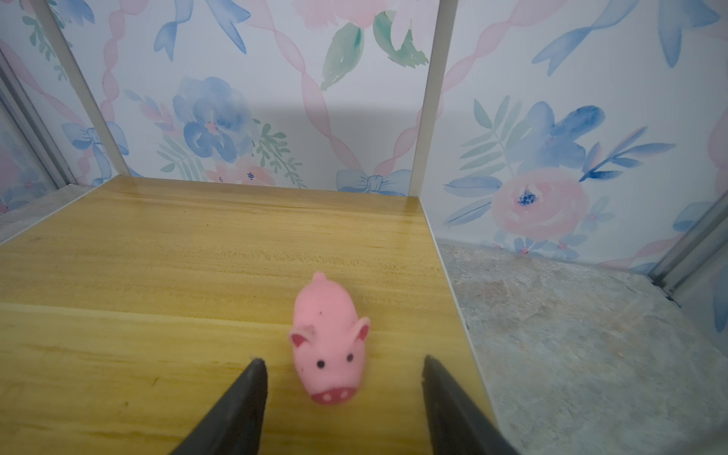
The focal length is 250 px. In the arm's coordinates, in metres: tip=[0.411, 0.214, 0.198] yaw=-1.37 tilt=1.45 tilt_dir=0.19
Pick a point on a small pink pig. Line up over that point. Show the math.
Small pink pig: at (327, 335)
Where the gripper would land: (341, 375)
Gap right in the picture ≈ -0.006 m
Gap up in the picture ≈ 0.010 m
Picture right, in the arm's axes = (cos(yaw), sin(yaw)) = (cos(-1.37), sin(-1.37)) = (0.199, -0.980)
Picture up, in the arm's axes = (-sin(yaw), cos(yaw)) = (0.980, 0.199)
Move = gap right × picture right + gap up × picture up = -0.006 × (0.199, -0.980) + 0.010 × (0.980, 0.199) = (0.009, 0.008) m
New position = tip + move = (0.411, 0.214) + (0.009, 0.008) = (0.420, 0.222) m
Distance to move = √(0.009² + 0.008²) = 0.012 m
Already lined up (within 0.02 m)? 0.012 < 0.02, so yes
